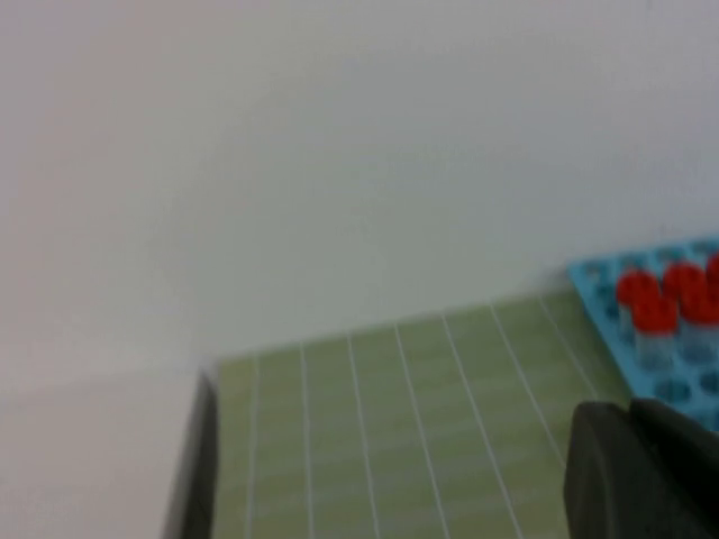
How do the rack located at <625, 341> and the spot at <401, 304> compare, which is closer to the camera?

The rack located at <625, 341>.

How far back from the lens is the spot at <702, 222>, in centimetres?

66.2cm.

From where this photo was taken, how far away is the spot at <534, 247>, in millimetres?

675mm.

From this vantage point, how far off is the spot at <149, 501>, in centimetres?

60.7cm.

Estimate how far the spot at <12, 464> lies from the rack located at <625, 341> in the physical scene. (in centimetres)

59.7cm.

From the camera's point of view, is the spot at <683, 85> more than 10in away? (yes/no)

Yes.

